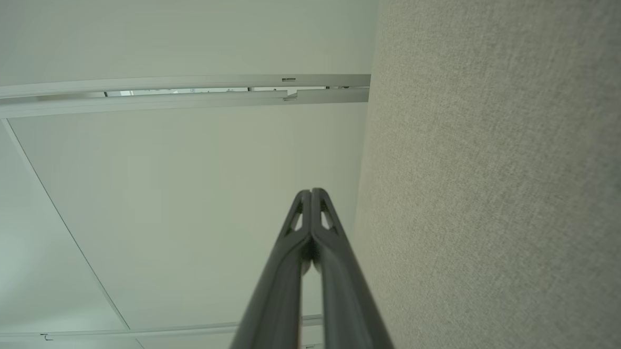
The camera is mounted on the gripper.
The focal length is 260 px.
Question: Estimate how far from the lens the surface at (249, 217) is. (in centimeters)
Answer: 89.1 cm

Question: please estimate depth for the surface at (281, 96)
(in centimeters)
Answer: 70.6 cm

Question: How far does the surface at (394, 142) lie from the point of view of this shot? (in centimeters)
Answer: 30.0 cm

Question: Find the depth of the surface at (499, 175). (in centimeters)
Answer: 15.8 cm

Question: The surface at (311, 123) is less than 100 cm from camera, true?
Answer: yes

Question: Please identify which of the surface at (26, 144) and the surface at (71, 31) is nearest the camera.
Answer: the surface at (71, 31)

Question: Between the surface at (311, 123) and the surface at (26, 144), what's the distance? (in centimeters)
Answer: 84.3 cm

